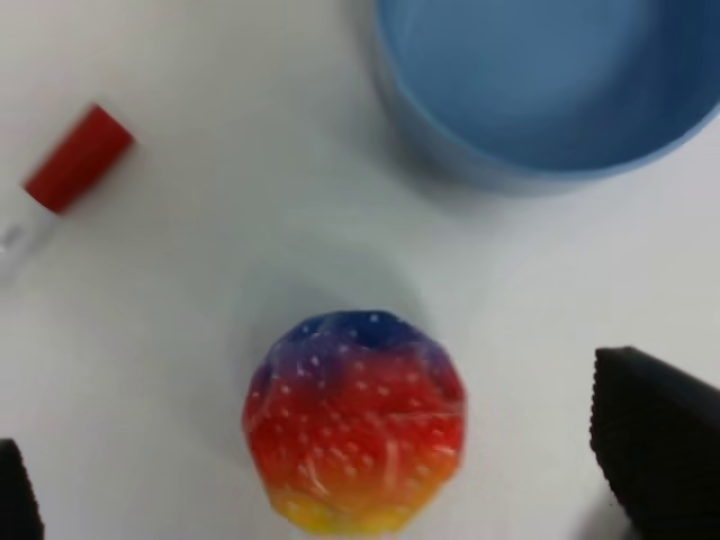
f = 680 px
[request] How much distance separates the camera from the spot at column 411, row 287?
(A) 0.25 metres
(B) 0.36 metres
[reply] A
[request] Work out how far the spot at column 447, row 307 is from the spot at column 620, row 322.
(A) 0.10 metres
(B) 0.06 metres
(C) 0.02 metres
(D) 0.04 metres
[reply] B
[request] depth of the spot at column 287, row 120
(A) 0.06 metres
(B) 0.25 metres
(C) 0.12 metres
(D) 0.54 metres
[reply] B
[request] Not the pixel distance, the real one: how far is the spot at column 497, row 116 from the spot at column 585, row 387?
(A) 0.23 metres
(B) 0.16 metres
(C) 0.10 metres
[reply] C
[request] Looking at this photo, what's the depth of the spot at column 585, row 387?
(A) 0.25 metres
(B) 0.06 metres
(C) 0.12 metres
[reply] A
